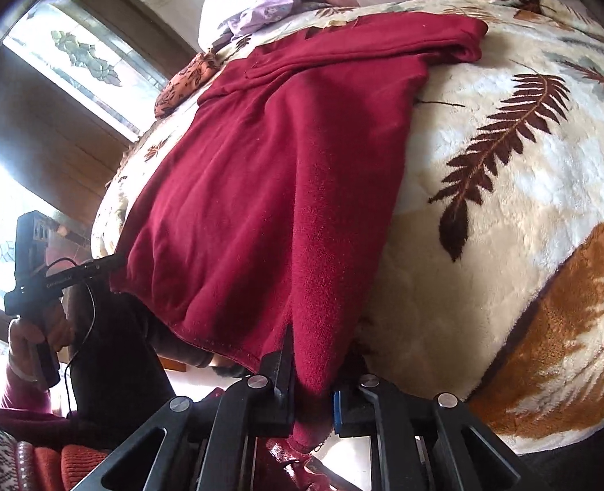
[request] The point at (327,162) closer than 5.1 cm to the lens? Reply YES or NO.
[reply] NO
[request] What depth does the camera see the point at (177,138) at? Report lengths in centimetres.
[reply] Approx. 38.1 cm
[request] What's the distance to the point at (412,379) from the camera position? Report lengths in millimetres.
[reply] Approx. 93 mm
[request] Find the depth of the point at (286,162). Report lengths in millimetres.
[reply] Approx. 168 mm
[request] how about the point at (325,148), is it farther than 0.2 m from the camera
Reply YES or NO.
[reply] NO
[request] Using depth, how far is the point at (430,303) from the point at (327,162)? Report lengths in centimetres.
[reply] Approx. 8.0 cm
